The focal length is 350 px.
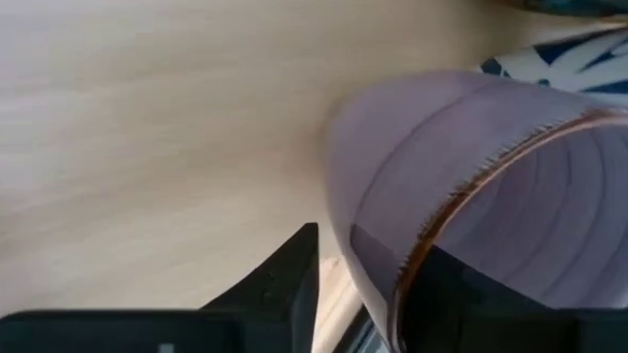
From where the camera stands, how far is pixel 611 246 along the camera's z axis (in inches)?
4.08

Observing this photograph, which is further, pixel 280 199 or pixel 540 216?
pixel 280 199

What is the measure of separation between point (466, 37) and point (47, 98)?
19.8 centimetres

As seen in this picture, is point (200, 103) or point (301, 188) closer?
point (200, 103)

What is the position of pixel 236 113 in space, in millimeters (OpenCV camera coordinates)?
(-34, -27, 152)

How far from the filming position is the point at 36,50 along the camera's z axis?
0.118m

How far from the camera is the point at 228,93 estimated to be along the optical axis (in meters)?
0.148

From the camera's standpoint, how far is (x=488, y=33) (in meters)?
0.198

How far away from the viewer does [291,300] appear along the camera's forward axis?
0.060m

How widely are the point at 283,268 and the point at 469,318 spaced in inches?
1.43

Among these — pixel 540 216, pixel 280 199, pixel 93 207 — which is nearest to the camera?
pixel 540 216

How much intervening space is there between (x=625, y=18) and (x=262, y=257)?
0.611 feet

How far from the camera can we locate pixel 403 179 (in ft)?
0.281

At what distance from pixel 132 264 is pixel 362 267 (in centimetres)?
10.9

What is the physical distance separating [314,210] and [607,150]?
0.398ft

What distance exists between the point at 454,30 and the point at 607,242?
0.428ft

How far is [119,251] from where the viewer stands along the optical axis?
147 mm

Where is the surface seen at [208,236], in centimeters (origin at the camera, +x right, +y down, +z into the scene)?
(-4.9, 2.7, 16.2)

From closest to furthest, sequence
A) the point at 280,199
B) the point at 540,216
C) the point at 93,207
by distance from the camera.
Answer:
the point at 540,216 < the point at 93,207 < the point at 280,199

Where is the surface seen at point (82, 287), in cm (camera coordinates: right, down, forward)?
(-9.5, 4.6, 14.5)

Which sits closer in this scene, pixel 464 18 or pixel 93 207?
pixel 93 207

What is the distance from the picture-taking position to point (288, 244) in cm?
8.7

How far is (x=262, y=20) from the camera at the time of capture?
14.6cm
